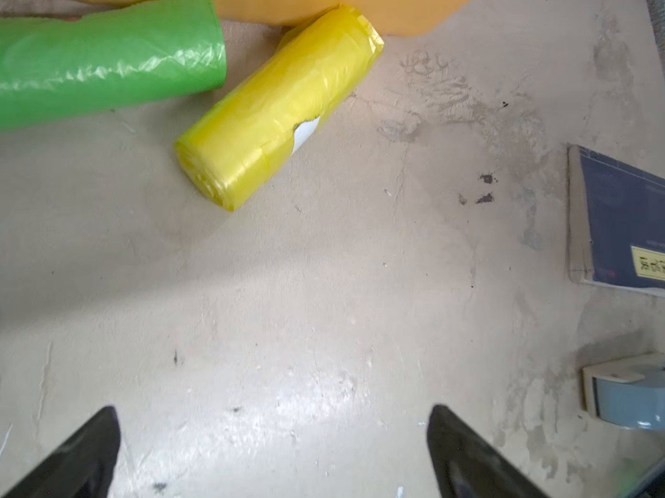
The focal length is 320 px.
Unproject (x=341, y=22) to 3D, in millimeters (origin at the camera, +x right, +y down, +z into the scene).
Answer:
(4, -124, 186)

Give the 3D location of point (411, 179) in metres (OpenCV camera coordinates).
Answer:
(0.059, -0.052, 0.267)

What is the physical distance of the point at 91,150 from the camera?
0.153 metres

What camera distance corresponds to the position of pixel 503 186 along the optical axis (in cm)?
32.2

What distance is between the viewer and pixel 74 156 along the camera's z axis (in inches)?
5.88

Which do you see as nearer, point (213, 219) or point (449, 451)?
point (449, 451)

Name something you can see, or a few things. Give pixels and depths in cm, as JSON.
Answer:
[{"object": "green plastic roll", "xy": [50, 63], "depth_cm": 11.7}]

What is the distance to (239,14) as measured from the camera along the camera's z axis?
0.186 m

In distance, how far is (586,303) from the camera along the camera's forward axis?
1.215 feet

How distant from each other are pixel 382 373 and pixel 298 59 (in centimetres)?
20.2

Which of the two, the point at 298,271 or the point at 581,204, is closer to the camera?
the point at 298,271

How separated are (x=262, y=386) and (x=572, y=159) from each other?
37.2 cm

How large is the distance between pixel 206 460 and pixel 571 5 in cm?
54.6

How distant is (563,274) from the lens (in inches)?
14.03

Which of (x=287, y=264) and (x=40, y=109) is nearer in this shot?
(x=40, y=109)

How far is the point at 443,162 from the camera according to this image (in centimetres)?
28.5

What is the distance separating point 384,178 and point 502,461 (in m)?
0.198

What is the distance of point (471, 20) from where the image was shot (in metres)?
0.314
